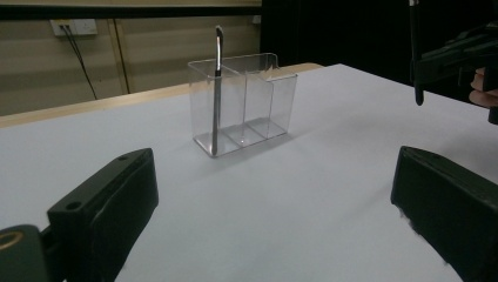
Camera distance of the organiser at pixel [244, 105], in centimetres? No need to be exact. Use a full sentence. In camera coordinates, the organiser at pixel [244, 105] has a depth of 29 cm.
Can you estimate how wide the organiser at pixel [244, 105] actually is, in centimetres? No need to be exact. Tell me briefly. The organiser at pixel [244, 105] has a width of 13 cm.
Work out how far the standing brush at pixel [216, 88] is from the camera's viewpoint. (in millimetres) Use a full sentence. The camera sees the standing brush at pixel [216, 88] at a depth of 260 mm.
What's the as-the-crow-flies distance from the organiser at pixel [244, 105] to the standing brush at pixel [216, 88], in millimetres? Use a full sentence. The distance from the organiser at pixel [244, 105] to the standing brush at pixel [216, 88] is 40 mm.
